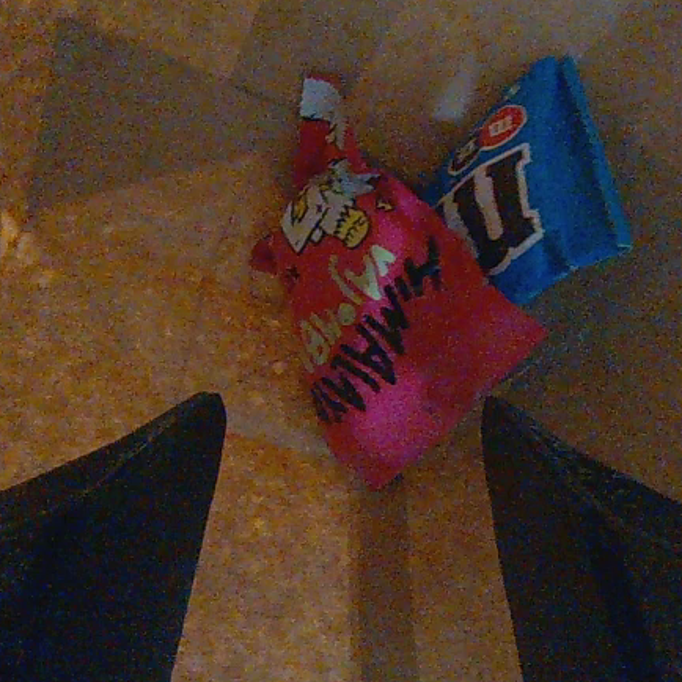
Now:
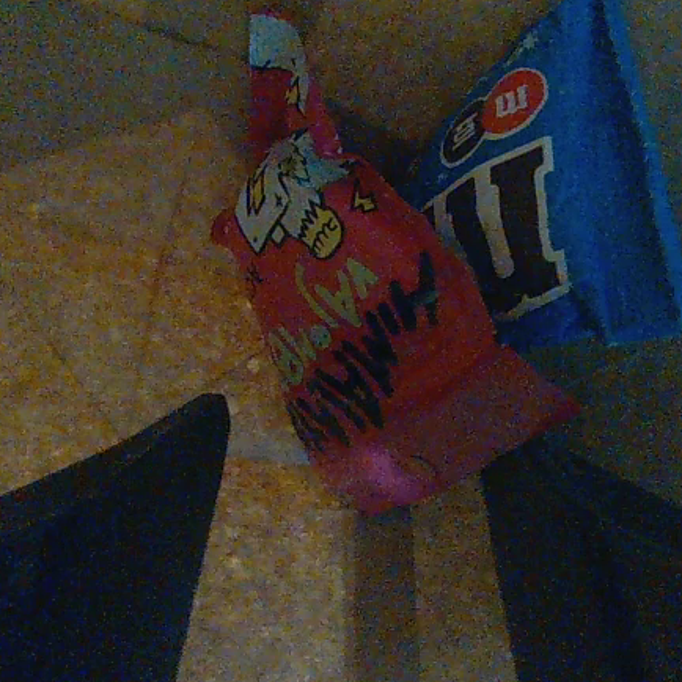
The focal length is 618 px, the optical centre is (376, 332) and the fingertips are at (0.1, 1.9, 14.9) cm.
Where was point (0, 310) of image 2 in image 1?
[77, 304]
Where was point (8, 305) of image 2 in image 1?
[83, 301]
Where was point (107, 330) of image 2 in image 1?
[161, 328]
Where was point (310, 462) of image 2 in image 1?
[323, 444]
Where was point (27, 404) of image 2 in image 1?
[95, 379]
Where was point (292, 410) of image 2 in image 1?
[315, 391]
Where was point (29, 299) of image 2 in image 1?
[100, 298]
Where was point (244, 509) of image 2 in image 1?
[267, 482]
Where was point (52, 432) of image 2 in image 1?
[114, 404]
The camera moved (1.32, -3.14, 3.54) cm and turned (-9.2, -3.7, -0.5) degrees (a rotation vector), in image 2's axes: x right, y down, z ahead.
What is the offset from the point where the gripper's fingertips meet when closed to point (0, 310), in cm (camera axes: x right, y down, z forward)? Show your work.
In image 1: (77, 304)
Lens distortion: small
Corrected for the turn = (77, 304) rotated by (9.2, 3.7, 0.5) degrees = (120, 203)
Shift in x = 120 - 0 = 120 px
Pixels from centre = 120 - 376 = -256 px
Depth = (focal length * move right - pixels from centre * move ahead) / shift = (618 * 1.32 - (-256) * 3.54) / 120 = (815.76 - (-906.24)) / 120 = 1722 / 120 = 14.3 cm
Right of the camera = (x - centre x) * depth / focal length = (0 - 376) * 14.3 / 618 = -8.7 cm
Down from the camera = (y - centre y) * depth / focal length = (310 - 332) * 14.3 / 618 = -0.5 cm
From the fingertips = (right, down, depth) - fingertips = (-8.7, -0.5, 14.3) - (0.1, 1.9, 14.9) = (-8.8, -2.4, -0.6) cm
Between the fingers? no
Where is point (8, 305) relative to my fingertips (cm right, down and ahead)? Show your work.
In image 1: (83, 301)
Lens distortion: small
Corrected for the turn = (83, 301) rotated by (9.2, 3.7, 0.5) degrees = (126, 200)
Shift in x = 126 - 8 = 118 px
Pixels from centre = 126 - 376 = -250 px
Depth = (focal length * move right - pixels from centre * move ahead) / shift = (618 * 1.32 - (-250) * 3.54) / 118 = (815.76 - (-885)) / 118 = 1700.76 / 118 = 14.4 cm
Right of the camera = (x - centre x) * depth / focal length = (8 - 376) * 14.4 / 618 = -8.6 cm
Down from the camera = (y - centre y) * depth / focal length = (305 - 332) * 14.4 / 618 = -0.6 cm
From the fingertips = (right, down, depth) - fingertips = (-8.6, -0.6, 14.4) - (0.1, 1.9, 14.9) = (-8.7, -2.5, -0.5) cm
Between the fingers? no
